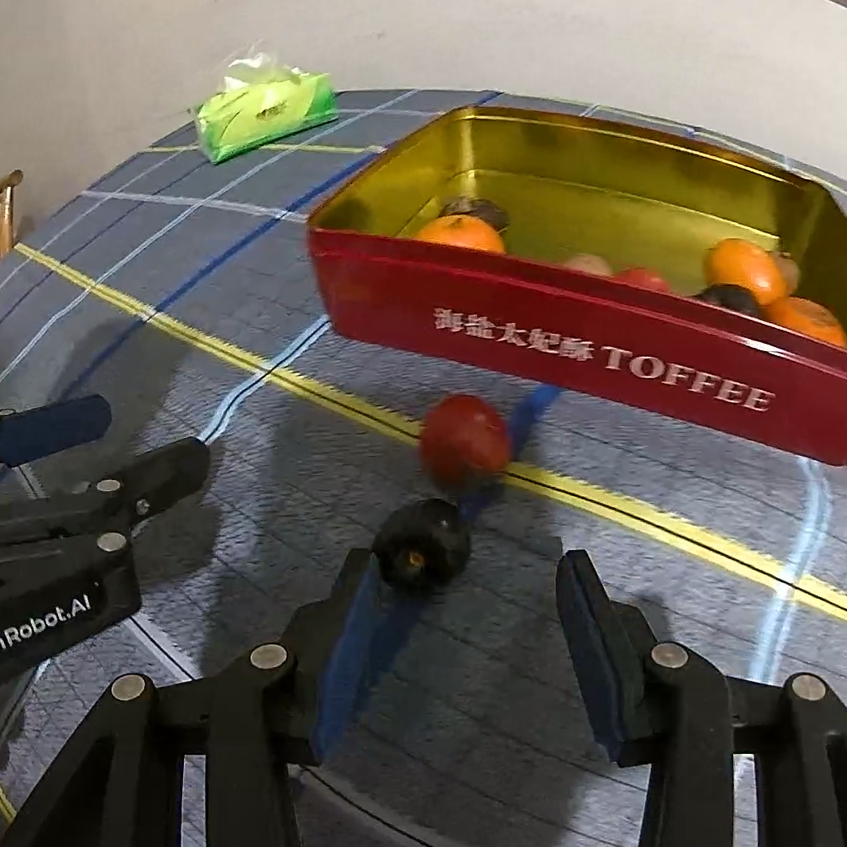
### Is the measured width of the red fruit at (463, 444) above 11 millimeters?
Yes

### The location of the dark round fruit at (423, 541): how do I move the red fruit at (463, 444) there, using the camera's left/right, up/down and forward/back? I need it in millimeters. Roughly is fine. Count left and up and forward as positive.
(+9, -23, -24)

